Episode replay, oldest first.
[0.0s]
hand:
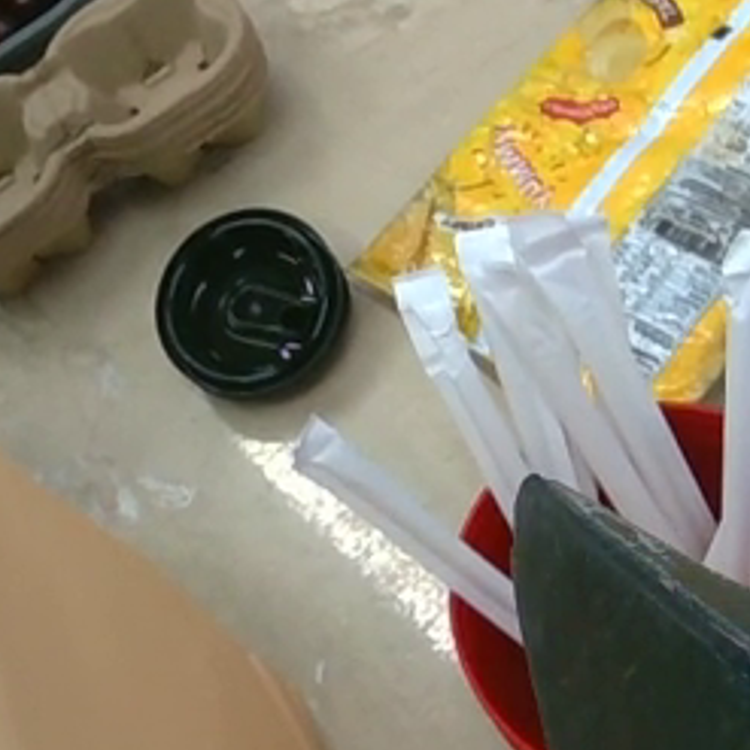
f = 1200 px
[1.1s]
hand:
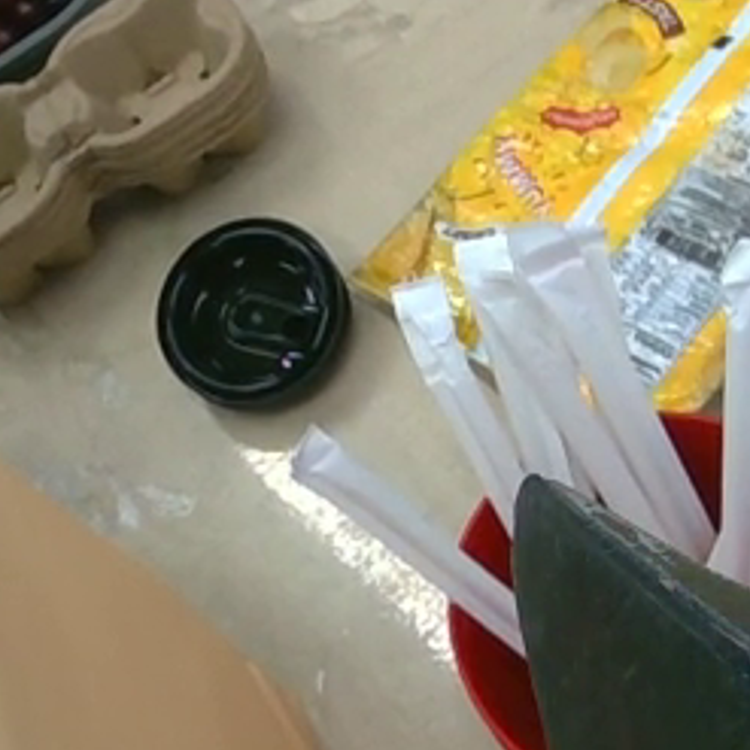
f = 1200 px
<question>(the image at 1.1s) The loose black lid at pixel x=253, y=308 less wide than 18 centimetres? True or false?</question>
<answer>True.</answer>
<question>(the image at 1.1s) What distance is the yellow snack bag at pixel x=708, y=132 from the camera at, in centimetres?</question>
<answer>Around 50.5 centimetres.</answer>
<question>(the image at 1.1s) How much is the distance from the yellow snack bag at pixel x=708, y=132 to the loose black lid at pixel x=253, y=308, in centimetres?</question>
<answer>I'd say 21.4 centimetres.</answer>
